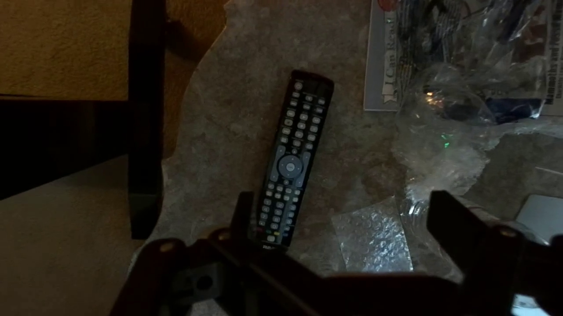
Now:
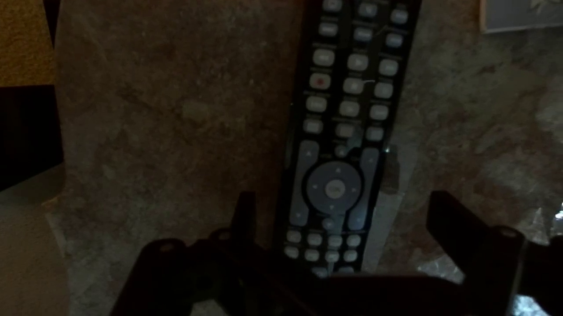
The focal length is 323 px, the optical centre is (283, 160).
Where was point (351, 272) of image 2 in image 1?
[294, 208]
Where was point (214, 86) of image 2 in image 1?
[245, 118]
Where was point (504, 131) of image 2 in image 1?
[375, 155]
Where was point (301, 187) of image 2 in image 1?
[276, 164]
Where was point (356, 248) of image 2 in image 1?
[298, 196]
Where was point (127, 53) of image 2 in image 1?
[212, 101]
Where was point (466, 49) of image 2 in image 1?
[357, 116]
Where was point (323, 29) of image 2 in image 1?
[291, 103]
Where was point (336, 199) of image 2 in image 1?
[290, 171]
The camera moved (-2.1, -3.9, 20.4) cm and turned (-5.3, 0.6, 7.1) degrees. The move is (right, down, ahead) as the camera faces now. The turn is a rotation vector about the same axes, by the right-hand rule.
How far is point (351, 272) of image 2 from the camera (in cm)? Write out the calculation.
In image 1: (294, 208)
Lens distortion: small
Without the rotation = (294, 208) rotated by (5.3, -0.6, -7.1) degrees = (294, 176)
Parallax in y = 176 - 272 = -96 px
Pixels from centre = 176 - 160 = 16 px
Depth = (focal length * move down - pixels from centre * move ahead) / parallax = (323 * (-3.9) - 16 * 20.4) / (-96) = (-1259.7 - 326.4) / (-96) = -1586.1 / (-96) = 16.5 cm
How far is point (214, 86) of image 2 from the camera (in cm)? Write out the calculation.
In image 1: (245, 118)
Lens distortion: small
Without the rotation = (245, 118) rotated by (5.3, -0.6, -7.1) degrees = (234, 93)
Parallax in x = 234 - 214 = 20 px
Pixels from centre = 234 - 283 = -49 px
Depth = (focal length * move right - pixels from centre * move ahead) / parallax = (323 * (-2.1) - (-49) * 20.4) / 20 = (-678.3 - (-999.6)) / 20 = 321.3 / 20 = 16.1 cm
